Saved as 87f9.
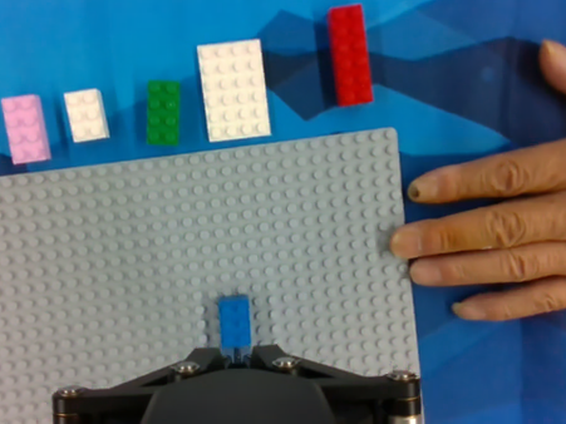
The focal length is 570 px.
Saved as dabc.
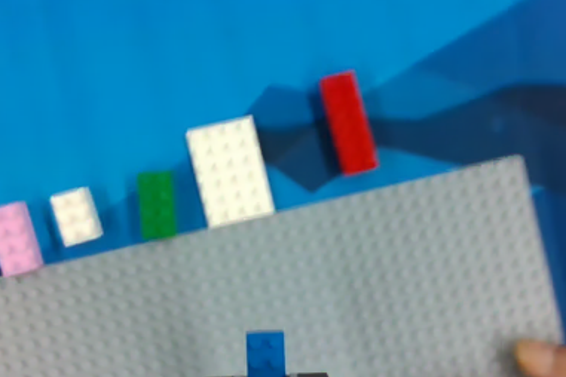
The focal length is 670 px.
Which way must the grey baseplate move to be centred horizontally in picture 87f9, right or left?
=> right
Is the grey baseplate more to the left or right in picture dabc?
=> right
